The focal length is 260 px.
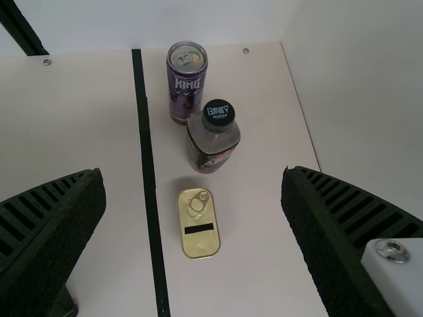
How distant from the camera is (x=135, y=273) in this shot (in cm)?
39.1

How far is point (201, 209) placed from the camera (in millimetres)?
390

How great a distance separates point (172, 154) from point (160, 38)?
238mm

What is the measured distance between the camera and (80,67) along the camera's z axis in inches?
19.60

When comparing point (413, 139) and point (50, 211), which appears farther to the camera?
point (413, 139)

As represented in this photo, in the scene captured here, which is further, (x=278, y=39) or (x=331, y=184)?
(x=278, y=39)

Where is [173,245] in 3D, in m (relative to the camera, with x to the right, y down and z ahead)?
(-0.061, 0.138, 0.411)

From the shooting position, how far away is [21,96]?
46.4 centimetres

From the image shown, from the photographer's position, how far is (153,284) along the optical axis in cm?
38.9

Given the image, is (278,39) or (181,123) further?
(278,39)

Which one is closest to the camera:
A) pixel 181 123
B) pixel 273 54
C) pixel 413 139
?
pixel 413 139

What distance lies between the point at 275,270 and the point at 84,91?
0.461 metres

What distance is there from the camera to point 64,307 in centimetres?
35.3

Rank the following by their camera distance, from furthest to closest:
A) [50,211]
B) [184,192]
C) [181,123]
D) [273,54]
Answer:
[273,54] > [181,123] > [184,192] > [50,211]

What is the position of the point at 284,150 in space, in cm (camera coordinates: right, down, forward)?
(13.8, -1.5, 49.1)

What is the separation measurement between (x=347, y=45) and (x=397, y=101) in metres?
0.124

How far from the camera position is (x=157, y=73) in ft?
1.684

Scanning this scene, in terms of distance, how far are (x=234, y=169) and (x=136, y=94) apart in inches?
9.15

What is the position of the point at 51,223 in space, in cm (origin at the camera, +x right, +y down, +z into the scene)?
(-4.8, 2.0, 7.8)

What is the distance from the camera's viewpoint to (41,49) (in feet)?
1.587

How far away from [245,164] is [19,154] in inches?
15.18

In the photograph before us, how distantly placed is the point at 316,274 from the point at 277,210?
0.381 meters

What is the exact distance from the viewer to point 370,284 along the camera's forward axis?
0.059m
